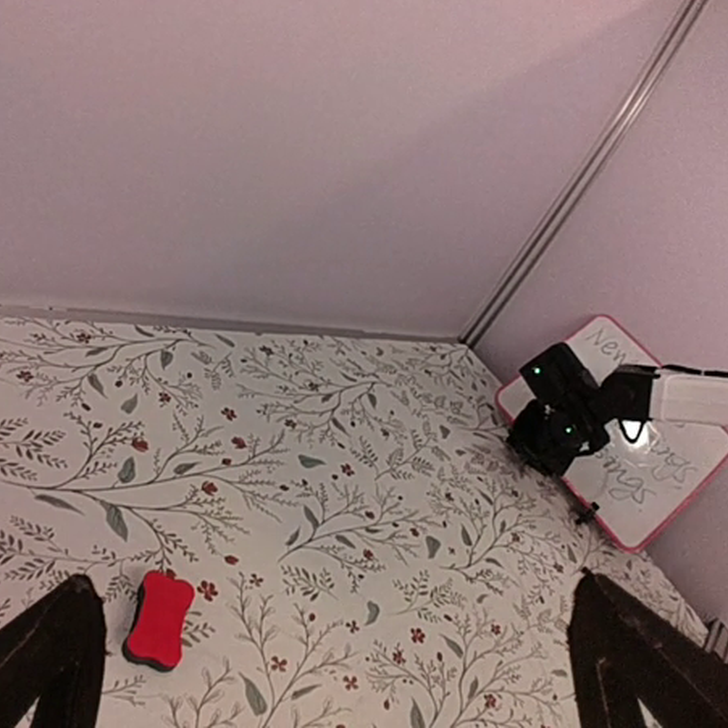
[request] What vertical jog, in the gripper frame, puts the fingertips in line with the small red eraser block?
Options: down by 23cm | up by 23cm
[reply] down by 23cm
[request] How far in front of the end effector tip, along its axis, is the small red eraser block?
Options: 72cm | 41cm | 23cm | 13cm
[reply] 13cm
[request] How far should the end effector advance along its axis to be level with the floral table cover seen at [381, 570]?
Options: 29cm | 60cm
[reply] 29cm
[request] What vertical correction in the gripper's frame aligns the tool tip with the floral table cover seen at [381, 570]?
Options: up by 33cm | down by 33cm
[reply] down by 33cm
